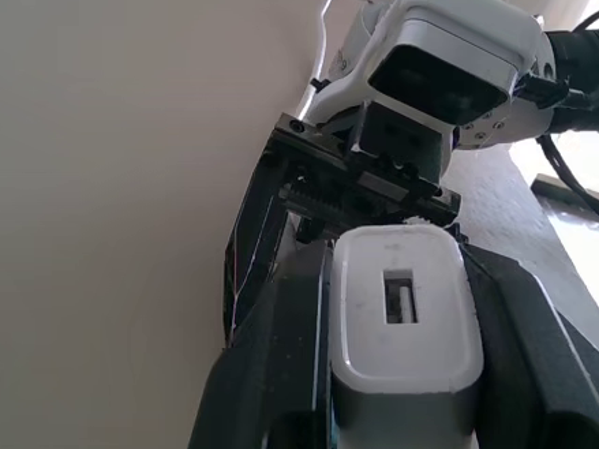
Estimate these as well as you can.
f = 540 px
Operator: which of pixel column 313, row 53 and pixel column 542, row 309 does the camera see from farther away
Robot: pixel column 313, row 53
Operator: What is the true 3D distance from pixel column 318, row 317 to pixel column 479, row 397?
Robot: around 2.5 centimetres
Operator: Pixel column 479, row 397 vs pixel column 495, row 89, which is nearer the lens?
Robot: pixel column 479, row 397
Operator: What depth does the camera see pixel column 410, row 169 at?
Robot: around 19.4 centimetres
Operator: depth from camera for pixel column 280, row 68
Robot: around 40.7 centimetres
